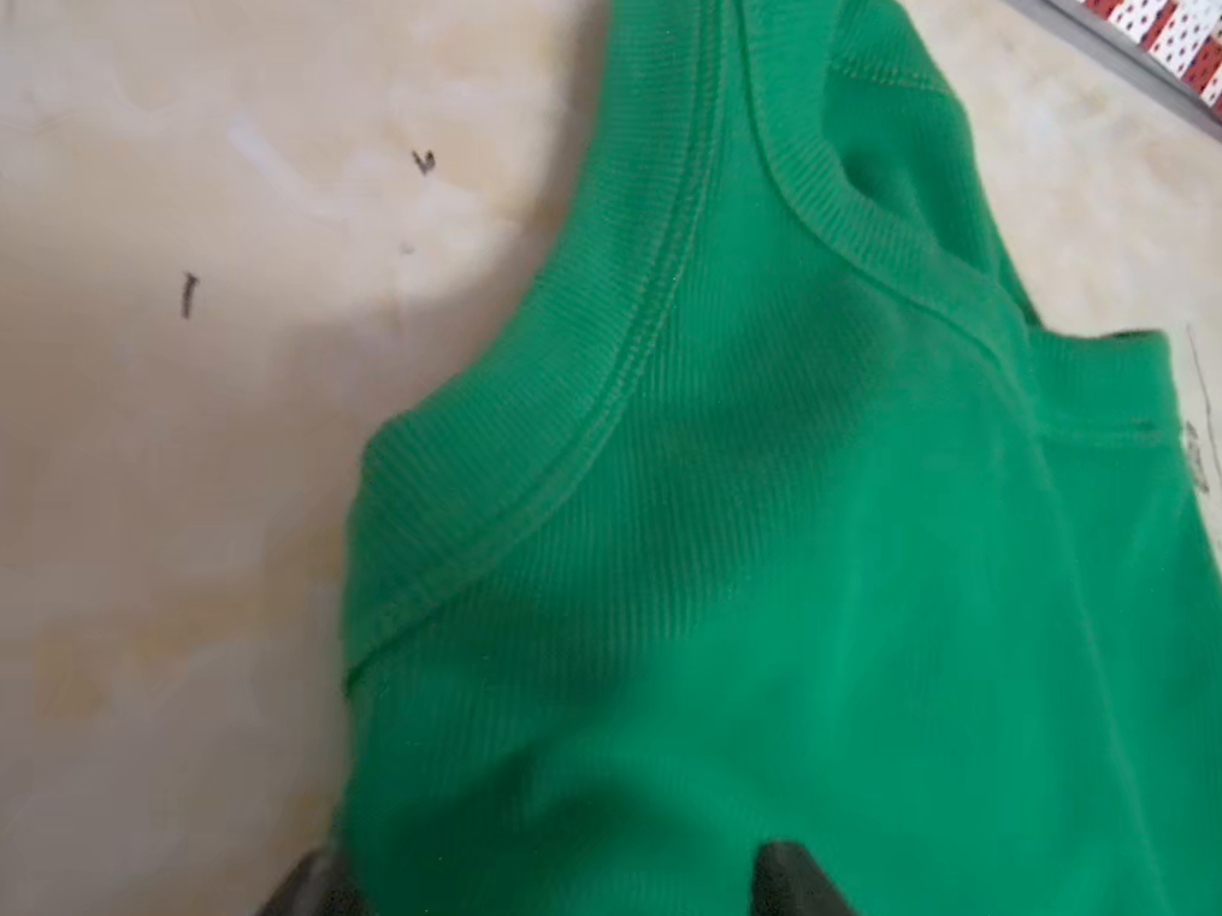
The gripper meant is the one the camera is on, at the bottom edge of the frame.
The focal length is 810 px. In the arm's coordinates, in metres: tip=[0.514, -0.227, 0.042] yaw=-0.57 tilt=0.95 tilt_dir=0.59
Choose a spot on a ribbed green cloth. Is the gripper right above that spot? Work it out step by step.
Ribbed green cloth: at (787, 571)
Going straight down, the gripper lands at: (453, 877)
Offset right in the image ≈ 0.044 m
Offset up in the image ≈ 0.040 m
Image right, in the arm's axes = (cos(yaw), sin(yaw)) = (cos(-0.57), sin(-0.57)) = (0.842, -0.540)
Image up, in the arm's axes = (-sin(yaw), cos(yaw)) = (0.540, 0.842)
Move = offset right × image right + offset up × image up = 0.044 × (0.842, -0.540) + 0.040 × (0.540, 0.842) = (0.059, 0.010) m
Goal = tip + move = (0.514, -0.227) + (0.059, 0.010) = (0.573, -0.217) m
Length of the move = √(0.059² + 0.010²) = 0.060 m
Lined up (within 0.02 m)? 0.060 ≥ 0.02, so no
